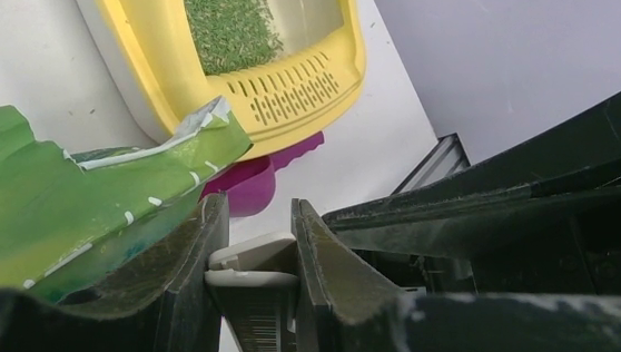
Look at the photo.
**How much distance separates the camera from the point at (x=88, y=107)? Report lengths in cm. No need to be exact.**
39 cm, roughly.

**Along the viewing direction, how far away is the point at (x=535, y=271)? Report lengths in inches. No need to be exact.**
Maybe 7 in.

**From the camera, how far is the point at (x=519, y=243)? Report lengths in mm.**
Depth: 192 mm.

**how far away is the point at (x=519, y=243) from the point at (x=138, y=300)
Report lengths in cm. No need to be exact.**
I get 16 cm.

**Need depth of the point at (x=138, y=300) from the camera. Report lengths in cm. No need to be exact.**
Its depth is about 7 cm.

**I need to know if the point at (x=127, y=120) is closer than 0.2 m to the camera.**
No

